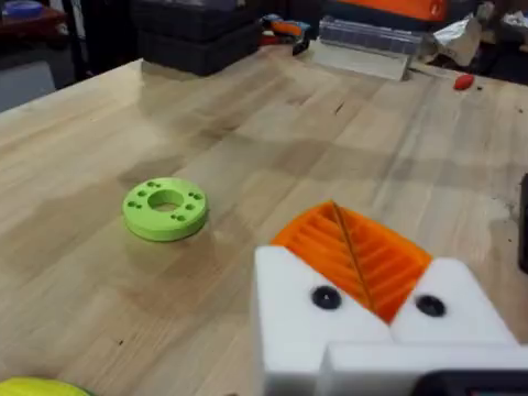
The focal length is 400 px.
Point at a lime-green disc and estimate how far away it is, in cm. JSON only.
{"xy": [165, 204], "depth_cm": 45.3}
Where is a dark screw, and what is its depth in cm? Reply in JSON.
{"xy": [326, 297], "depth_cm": 11.2}
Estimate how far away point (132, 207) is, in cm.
42.0
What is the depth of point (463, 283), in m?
0.118
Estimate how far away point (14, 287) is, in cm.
35.5
